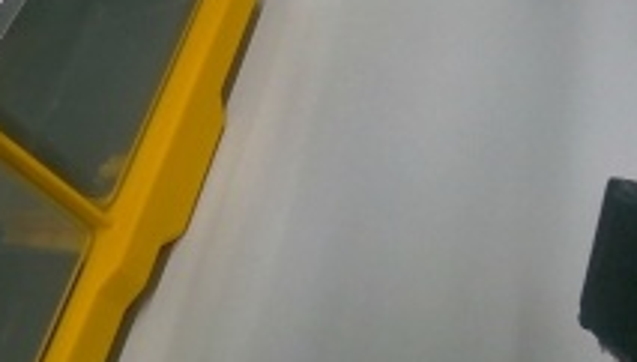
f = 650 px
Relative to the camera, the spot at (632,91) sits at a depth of 7.3 in.
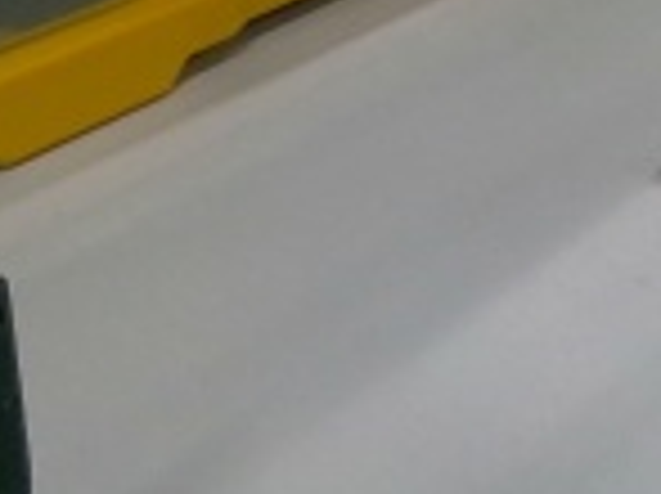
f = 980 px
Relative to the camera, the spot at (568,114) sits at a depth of 10.2 in.
